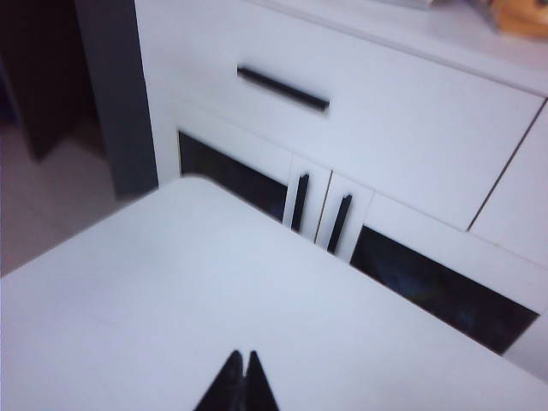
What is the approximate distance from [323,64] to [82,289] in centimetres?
42.8

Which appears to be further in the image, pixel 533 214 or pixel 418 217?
pixel 418 217

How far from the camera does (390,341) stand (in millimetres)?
505

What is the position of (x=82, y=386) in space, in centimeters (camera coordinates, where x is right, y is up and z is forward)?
(-21.0, -19.5, 41.8)

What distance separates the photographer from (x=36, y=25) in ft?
5.090

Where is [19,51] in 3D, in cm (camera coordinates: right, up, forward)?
(-102.1, 59.9, 153.0)

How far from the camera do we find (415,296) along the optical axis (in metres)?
0.615

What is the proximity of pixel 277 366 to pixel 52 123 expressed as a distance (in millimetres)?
1830

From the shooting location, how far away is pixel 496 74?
1.290 ft

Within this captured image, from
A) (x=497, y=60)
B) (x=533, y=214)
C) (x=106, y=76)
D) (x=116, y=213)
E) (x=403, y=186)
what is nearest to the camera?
(x=497, y=60)

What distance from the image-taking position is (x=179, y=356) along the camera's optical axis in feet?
1.497

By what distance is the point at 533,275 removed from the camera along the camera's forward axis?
19.14 inches

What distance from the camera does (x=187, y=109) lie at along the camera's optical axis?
2.296ft

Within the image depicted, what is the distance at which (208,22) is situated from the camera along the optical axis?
0.573m

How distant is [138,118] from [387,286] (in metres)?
1.239

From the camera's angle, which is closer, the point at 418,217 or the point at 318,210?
the point at 418,217

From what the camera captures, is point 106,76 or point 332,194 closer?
point 332,194

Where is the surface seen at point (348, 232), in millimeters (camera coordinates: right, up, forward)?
(112, -46, 629)

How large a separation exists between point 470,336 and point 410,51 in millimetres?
425

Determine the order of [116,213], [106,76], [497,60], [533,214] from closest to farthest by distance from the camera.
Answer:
[497,60], [533,214], [116,213], [106,76]

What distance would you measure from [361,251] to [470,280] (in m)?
0.162

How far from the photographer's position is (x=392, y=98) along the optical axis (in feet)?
1.557

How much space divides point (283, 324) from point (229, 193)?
0.273m
